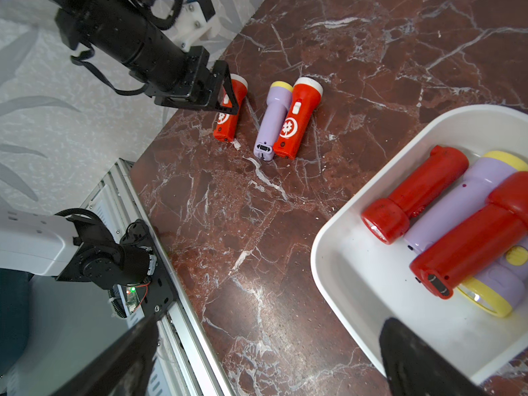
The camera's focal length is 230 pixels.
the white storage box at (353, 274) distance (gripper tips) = 0.222 meters.
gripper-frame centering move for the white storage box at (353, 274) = Right 0.108 meters; down 0.119 meters.
